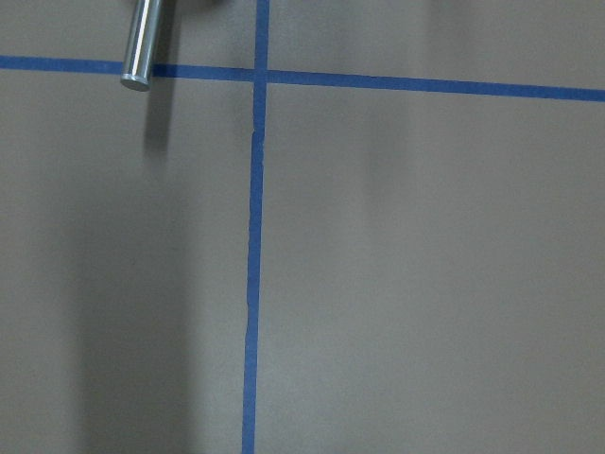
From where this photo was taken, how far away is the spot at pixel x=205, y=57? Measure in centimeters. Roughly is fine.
34cm.
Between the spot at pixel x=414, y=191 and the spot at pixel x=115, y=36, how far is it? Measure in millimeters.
263mm.
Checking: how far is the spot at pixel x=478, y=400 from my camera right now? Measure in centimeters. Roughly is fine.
36cm.
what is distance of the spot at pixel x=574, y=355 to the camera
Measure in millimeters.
369mm.
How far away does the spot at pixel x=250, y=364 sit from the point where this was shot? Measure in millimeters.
348mm.
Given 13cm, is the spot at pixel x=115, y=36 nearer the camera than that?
No.
